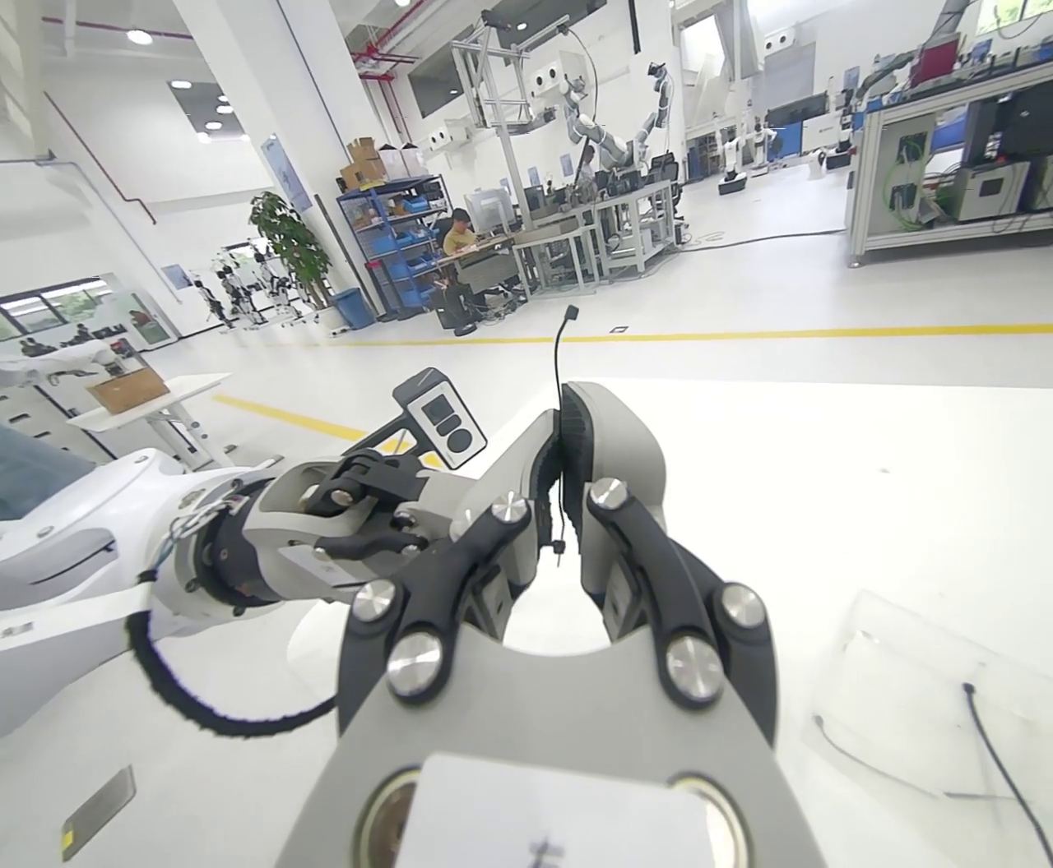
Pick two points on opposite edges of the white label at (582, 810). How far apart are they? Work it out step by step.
True size: about 3.5 cm
Edges: (411, 810), (705, 810)
Size in the image = 705 - 411 = 294 px
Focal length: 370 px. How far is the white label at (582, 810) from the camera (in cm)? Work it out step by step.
Distance = focal length * true size / size in the image = 370 * 3.5 / 294 = 4.4 cm
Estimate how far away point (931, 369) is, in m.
1.534
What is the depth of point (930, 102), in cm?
212.2
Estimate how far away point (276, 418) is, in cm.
299.8
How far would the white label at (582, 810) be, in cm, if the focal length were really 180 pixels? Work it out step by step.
Distance = focal length * true size / size in the image = 180 * 3.5 / 294 = 2.1 cm
